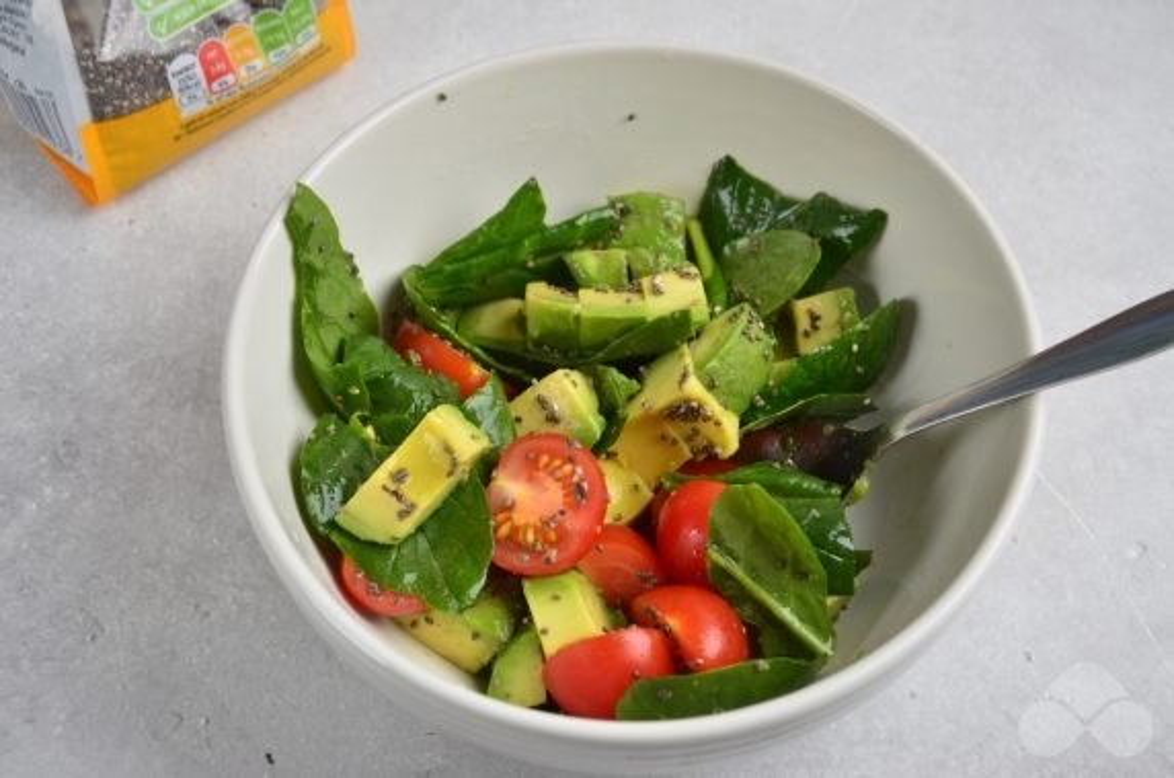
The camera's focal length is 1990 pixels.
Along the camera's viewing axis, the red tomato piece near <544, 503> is 401 millimeters out.
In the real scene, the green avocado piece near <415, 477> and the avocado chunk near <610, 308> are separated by 67 millimeters, point to point.
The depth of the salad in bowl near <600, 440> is 432 millimeters.
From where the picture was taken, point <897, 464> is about 446 millimeters away.
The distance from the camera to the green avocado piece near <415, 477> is 401 millimeters.
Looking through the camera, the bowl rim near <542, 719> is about 364 millimeters away.
